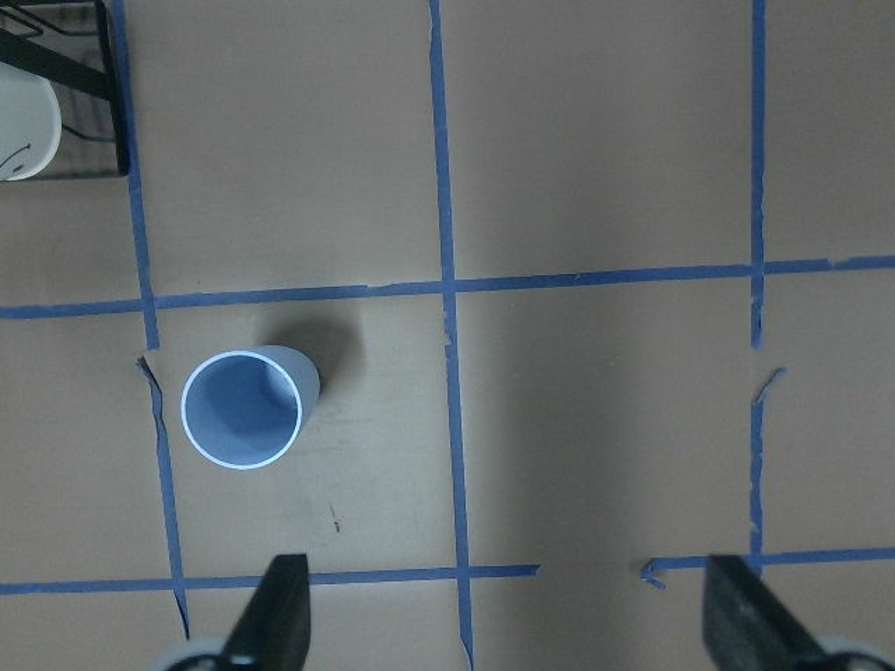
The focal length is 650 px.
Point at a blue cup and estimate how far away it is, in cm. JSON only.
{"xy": [249, 399], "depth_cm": 48.5}
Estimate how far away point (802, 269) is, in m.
0.477
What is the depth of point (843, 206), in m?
0.469
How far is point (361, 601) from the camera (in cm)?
52.9
